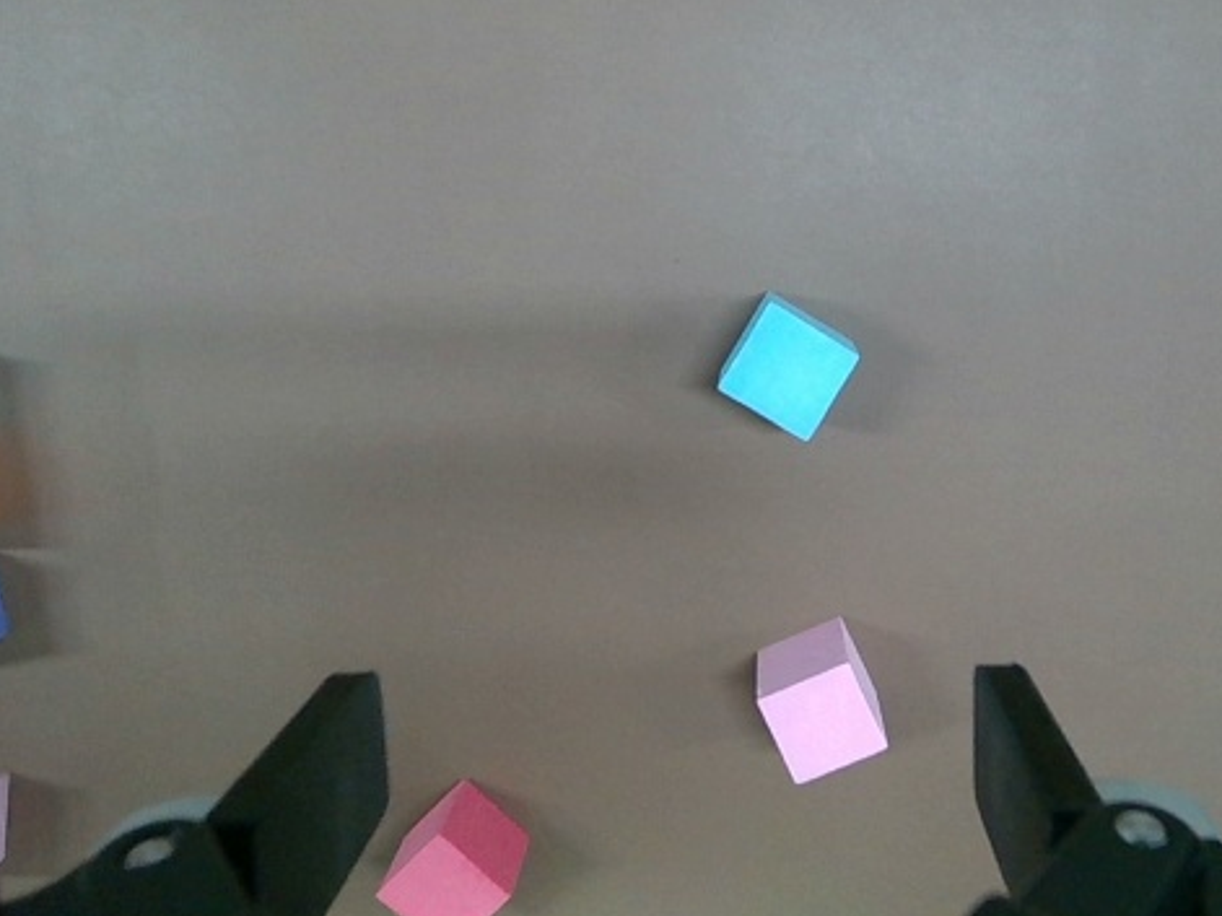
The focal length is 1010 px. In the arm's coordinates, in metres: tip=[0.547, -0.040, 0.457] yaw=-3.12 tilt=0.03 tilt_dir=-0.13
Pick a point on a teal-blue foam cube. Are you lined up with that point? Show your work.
Teal-blue foam cube: at (790, 364)
Where the gripper would land: (744, 341)
Gap right in the image ≈ 0.025 m
Gap up in the image ≈ -0.014 m
Image right, in the arm's axes = (cos(yaw), sin(yaw)) = (cos(-3.12), sin(-3.12)) = (-1.000, -0.022)
Image up, in the arm's axes = (-sin(yaw), cos(yaw)) = (0.022, -1.000)
Move = gap right × image right + gap up × image up = 0.025 × (-1.000, -0.022) + (-0.014) × (0.022, -1.000) = (-0.025, 0.013) m
Target = tip + move = (0.547, -0.040) + (-0.025, 0.013) = (0.522, -0.027) m
Length of the move = √((-0.025)² + 0.013²) = 0.028 m
Lined up (within 0.02 m)? 0.028 ≥ 0.02, so no
